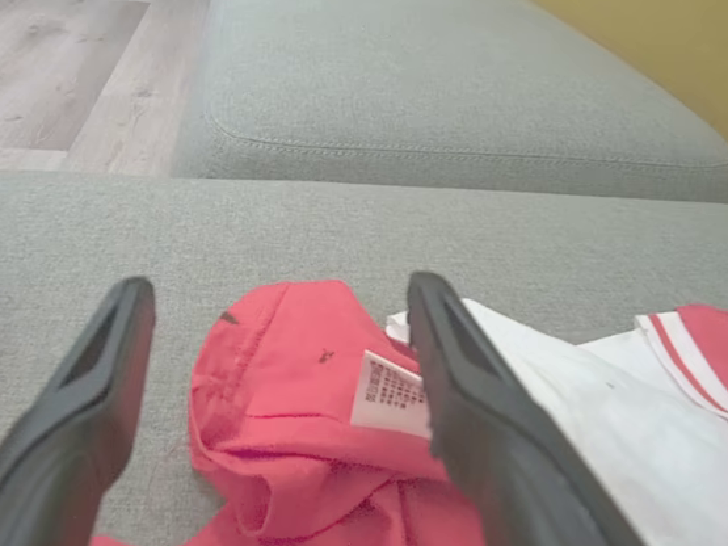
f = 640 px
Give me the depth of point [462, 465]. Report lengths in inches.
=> 3.4 inches
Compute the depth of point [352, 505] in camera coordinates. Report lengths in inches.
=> 7.9 inches
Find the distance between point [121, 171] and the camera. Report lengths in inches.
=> 44.9 inches
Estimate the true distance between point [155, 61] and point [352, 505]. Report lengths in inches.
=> 67.4 inches
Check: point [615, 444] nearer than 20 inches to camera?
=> yes
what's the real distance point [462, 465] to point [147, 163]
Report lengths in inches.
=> 47.3 inches
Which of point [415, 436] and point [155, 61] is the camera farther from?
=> point [155, 61]
